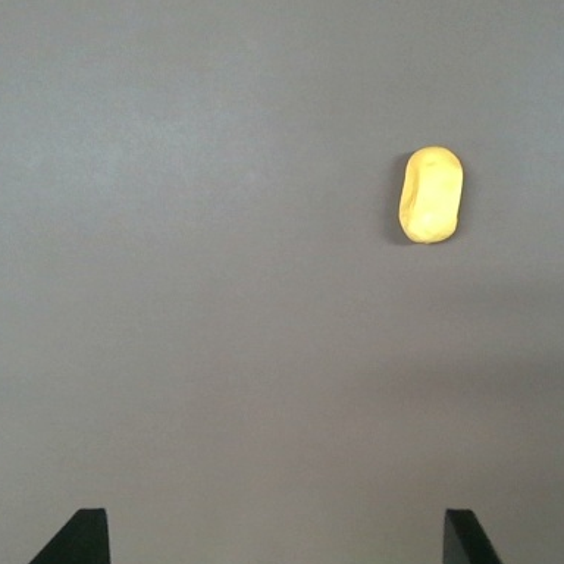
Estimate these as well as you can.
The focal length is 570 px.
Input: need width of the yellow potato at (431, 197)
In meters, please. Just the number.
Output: 0.056
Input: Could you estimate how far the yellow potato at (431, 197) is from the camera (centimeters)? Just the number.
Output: 54.7
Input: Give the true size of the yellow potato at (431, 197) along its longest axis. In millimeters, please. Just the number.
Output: 93
